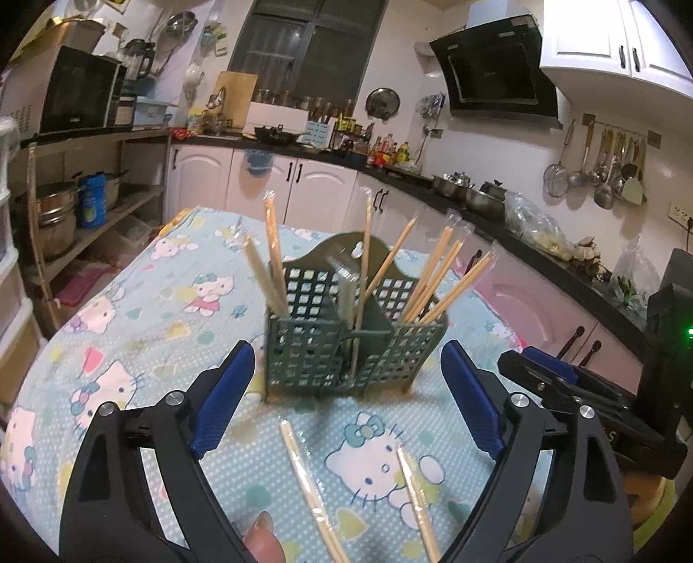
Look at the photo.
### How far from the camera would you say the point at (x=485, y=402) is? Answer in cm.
I'd estimate 6.4cm.

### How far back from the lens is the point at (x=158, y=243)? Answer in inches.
Estimated at 17.1in.

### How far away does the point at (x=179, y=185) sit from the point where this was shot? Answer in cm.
It's about 135.9cm away.

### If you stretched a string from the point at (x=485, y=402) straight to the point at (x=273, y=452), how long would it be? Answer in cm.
I get 20.2cm.

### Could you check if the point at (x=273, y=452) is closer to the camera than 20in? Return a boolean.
true

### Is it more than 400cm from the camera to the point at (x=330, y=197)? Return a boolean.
false

